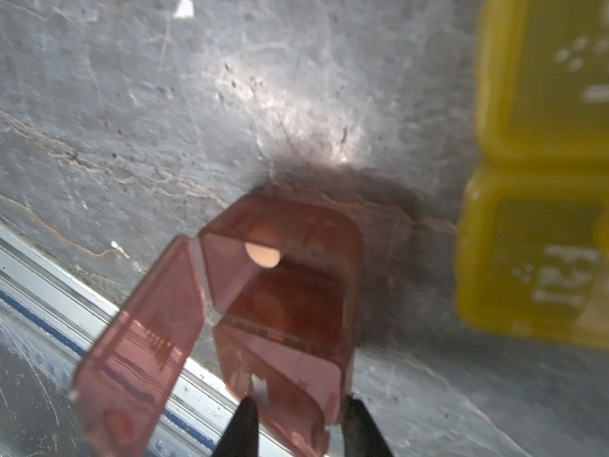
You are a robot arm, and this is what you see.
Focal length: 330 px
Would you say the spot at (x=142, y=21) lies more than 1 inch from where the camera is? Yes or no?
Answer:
Yes.
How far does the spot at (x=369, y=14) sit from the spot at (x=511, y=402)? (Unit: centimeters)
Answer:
10.3 centimeters.
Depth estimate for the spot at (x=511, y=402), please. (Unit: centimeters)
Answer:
9.6 centimeters.
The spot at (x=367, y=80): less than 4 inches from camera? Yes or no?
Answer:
Yes.
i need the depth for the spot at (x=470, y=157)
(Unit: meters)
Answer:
0.069 meters.
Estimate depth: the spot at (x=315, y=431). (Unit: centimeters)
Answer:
9.0 centimeters.
